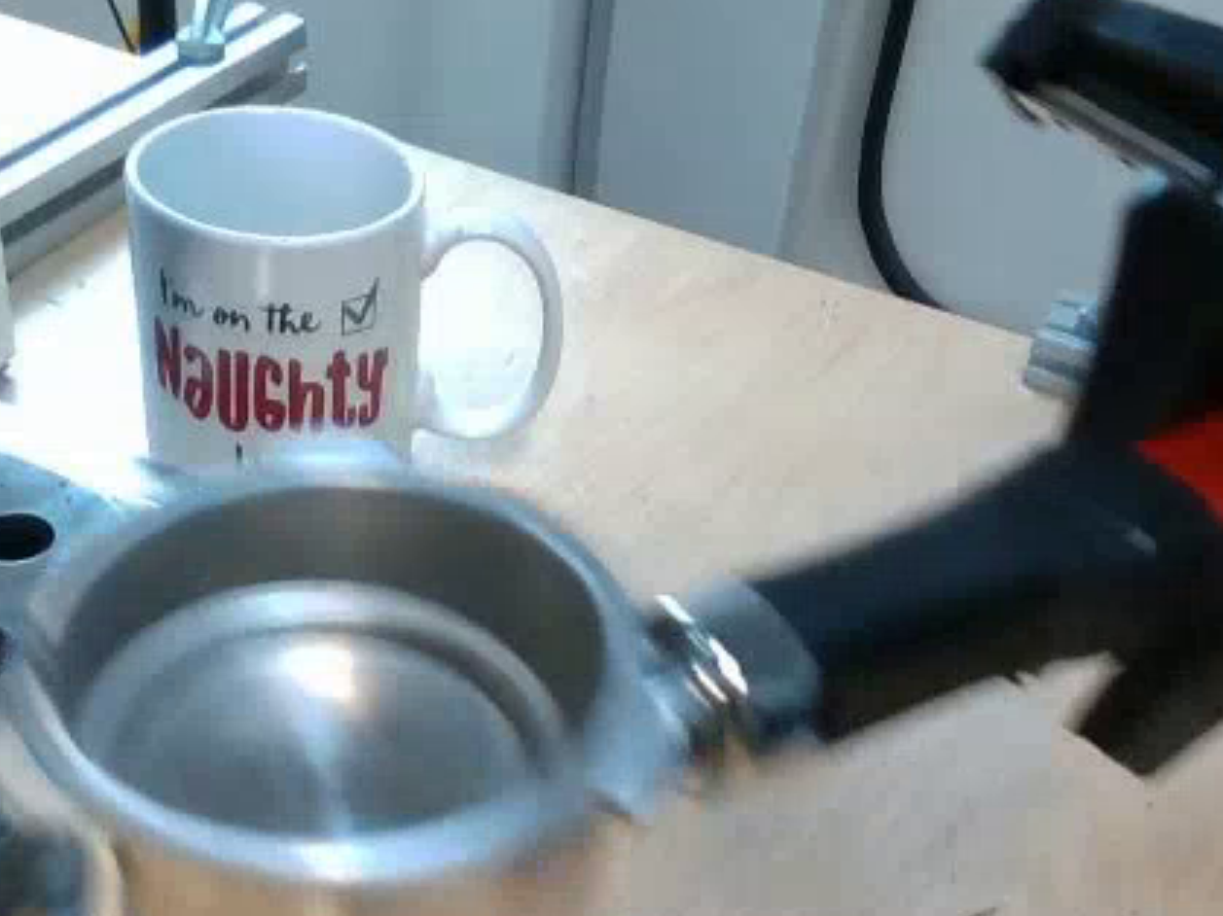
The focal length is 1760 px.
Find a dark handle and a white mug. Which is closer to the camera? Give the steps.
Dark handle: at (1052, 567), depth ≈ 23.7 cm
White mug: at (319, 293), depth ≈ 47.2 cm
Compare the depths: 23.7 < 47.2
Closer to the camera: dark handle
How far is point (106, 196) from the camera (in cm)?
64.2
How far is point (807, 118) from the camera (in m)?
1.307
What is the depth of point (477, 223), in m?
0.504
